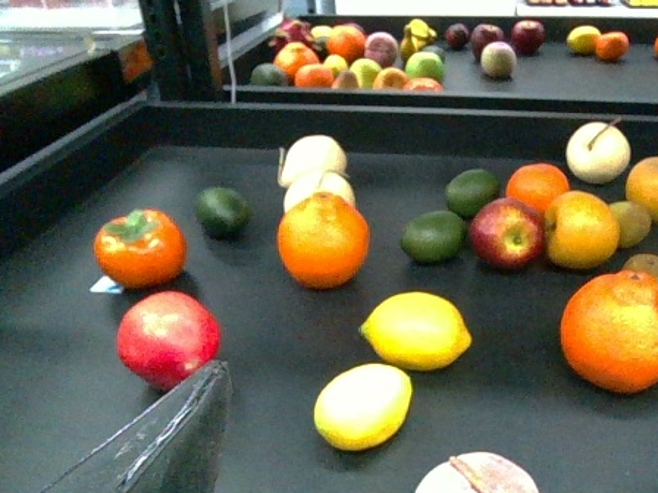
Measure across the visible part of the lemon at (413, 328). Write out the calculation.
Real size ≈ 8.2 cm
Edge pixels: (388, 298), (446, 366)
Size in the image = √((446 − 388)² + (366 − 298)²) = 89 px
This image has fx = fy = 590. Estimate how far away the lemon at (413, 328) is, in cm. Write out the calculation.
Depth = focal length × real size ÷ size in the image = 590 × 8.2 ÷ 89 = 54.4 cm
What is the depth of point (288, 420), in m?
0.480
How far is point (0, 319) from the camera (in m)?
0.610
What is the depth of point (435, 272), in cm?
67.6
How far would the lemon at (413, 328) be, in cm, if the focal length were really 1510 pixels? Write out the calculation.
Depth = focal length × real size ÷ size in the image = 1510 × 8.2 ÷ 89 = 139.1 cm
